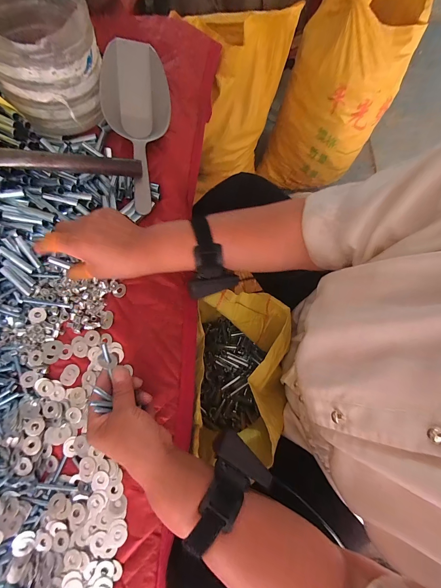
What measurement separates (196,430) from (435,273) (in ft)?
1.079

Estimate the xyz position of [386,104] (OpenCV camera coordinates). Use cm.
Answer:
(43.2, -49.4, 72.2)

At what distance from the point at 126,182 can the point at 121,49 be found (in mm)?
209

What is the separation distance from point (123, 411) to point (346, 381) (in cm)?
22.3

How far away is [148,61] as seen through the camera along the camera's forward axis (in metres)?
0.454

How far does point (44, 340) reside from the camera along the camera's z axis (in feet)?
1.237

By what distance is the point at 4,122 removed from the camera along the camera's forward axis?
0.383 meters

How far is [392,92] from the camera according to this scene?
27.46 inches

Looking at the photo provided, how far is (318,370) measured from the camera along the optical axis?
271mm

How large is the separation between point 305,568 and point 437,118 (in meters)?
1.548

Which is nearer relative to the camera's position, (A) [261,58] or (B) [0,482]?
(B) [0,482]

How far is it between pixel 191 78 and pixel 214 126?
0.171m

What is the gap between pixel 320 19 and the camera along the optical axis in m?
0.632

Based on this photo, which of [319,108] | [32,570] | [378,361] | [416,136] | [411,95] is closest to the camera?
[378,361]

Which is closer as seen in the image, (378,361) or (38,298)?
(378,361)

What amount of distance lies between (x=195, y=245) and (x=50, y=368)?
26.4 centimetres

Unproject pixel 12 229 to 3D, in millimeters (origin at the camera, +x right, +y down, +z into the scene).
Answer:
(-288, -88, 373)

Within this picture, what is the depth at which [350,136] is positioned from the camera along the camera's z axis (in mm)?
765

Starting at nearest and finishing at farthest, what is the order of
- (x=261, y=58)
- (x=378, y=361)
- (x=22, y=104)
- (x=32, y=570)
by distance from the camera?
(x=378, y=361)
(x=32, y=570)
(x=22, y=104)
(x=261, y=58)

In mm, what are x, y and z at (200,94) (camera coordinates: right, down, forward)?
(-40, -393, 544)

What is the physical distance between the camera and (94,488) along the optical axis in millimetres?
331

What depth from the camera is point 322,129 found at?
767 mm

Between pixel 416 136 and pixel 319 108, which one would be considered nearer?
pixel 319 108
